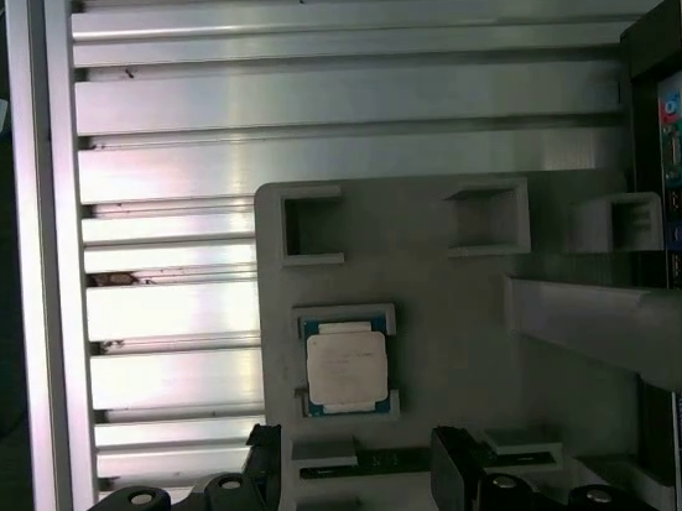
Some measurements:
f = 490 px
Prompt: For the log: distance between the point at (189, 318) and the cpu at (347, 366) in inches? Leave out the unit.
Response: 3.8

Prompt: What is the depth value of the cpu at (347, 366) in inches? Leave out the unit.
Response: 10.4

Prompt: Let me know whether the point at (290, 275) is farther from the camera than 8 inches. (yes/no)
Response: yes

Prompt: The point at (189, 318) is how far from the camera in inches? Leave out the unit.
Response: 11.1

